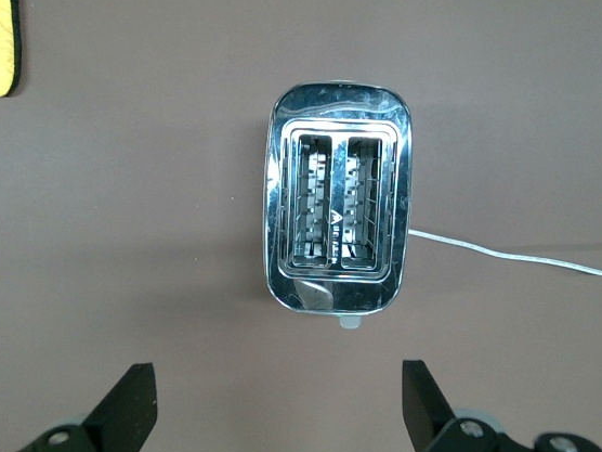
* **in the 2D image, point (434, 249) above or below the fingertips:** Above.
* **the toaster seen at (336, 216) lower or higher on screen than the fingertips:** Higher.
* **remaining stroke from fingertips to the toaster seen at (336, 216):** 28 centimetres.
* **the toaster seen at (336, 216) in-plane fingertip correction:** Right: 4 centimetres / up: 3 centimetres.
